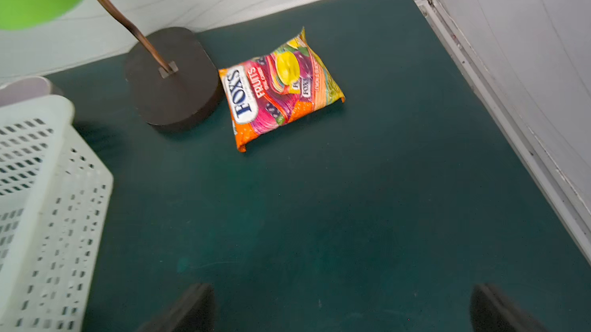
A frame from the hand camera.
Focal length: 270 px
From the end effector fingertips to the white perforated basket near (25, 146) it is 43.6 centimetres.
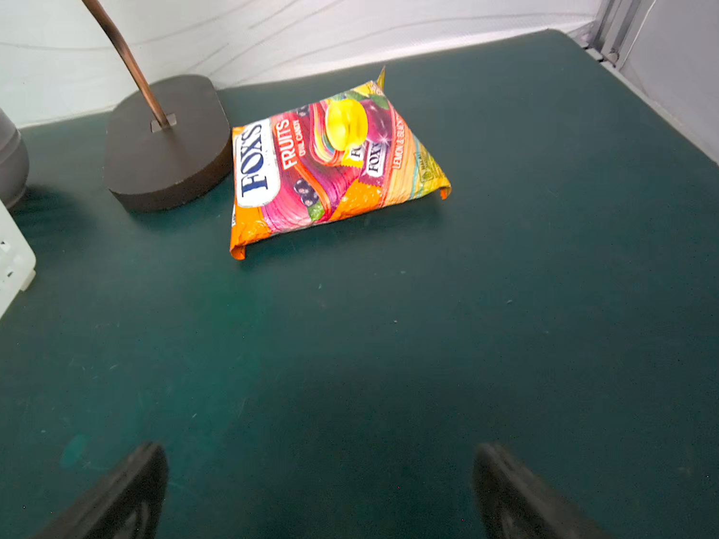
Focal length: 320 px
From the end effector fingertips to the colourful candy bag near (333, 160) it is 18.9 centimetres.
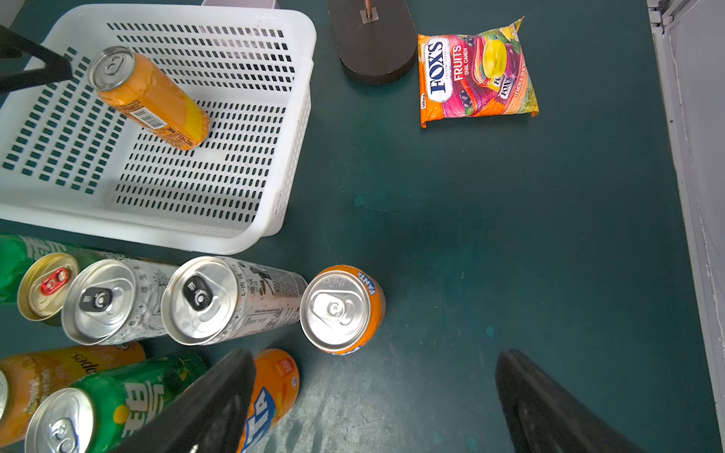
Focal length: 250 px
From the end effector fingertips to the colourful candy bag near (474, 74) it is 37.1 centimetres.
